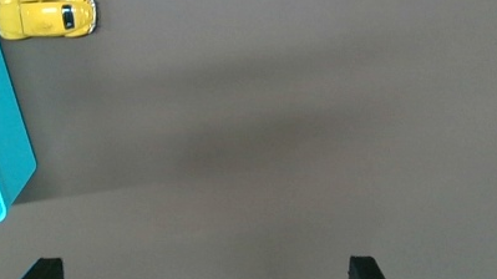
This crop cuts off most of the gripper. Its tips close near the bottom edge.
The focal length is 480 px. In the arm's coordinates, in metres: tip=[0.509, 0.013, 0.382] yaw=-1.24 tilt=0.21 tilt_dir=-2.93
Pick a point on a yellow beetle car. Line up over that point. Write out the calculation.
Yellow beetle car: at (40, 15)
Spot straight below the gripper: (237, 38)
Error right in the image: about -0.204 m
Error up in the image: about 0.035 m
Image right, in the arm's axes = (cos(yaw), sin(yaw)) = (cos(-1.24), sin(-1.24)) = (0.325, -0.946)
Image up, in the arm's axes = (-sin(yaw), cos(yaw)) = (0.946, 0.325)
Move = error right * image right + error up * image up = -0.204 * (0.325, -0.946) + 0.035 * (0.946, 0.325) = (-0.033, 0.204) m
Target = tip + move = (0.509, 0.013) + (-0.033, 0.204) = (0.476, 0.217) m
Length of the move = sqrt((-0.033)^2 + 0.204^2) = 0.207 m
Lined up before moving (within 0.02 m)? 0.207 >= 0.02, so no
